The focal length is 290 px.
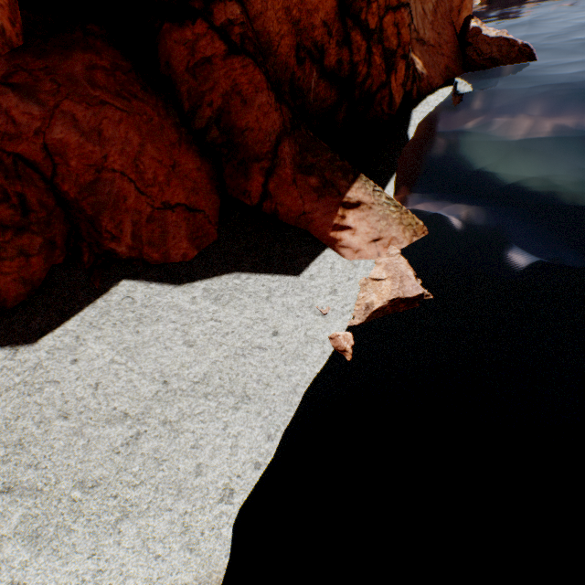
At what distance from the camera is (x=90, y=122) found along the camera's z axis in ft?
27.9

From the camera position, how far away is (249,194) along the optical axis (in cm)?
1070

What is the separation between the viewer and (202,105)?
1052 cm

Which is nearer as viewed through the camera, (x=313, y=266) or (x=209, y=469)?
(x=209, y=469)

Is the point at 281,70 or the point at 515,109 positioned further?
the point at 515,109

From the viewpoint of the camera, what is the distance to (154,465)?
6.34 m

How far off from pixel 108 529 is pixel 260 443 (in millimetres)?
3242

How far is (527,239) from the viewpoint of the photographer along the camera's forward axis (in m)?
9.89

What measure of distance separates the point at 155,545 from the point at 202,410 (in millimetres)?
2502

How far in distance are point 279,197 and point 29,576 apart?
35.9 ft

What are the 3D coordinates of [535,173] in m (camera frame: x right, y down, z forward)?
(10.25, -5.04, 12.36)

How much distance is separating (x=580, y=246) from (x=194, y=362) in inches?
485

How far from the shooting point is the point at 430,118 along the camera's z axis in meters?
17.7

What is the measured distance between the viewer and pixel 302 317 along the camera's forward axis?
8727mm

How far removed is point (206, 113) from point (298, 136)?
136 inches

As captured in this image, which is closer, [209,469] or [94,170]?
[209,469]

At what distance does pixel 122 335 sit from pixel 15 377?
244cm

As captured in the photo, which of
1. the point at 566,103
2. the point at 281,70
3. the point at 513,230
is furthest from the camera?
the point at 566,103

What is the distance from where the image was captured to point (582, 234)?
9633 millimetres

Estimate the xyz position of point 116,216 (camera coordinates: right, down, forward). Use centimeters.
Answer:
(-516, -224, 859)

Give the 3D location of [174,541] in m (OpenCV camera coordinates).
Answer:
(-2.30, 4.84, 5.69)

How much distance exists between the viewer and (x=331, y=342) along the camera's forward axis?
8.38 meters

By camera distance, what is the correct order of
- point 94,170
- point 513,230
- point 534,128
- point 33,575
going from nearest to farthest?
1. point 33,575
2. point 94,170
3. point 513,230
4. point 534,128
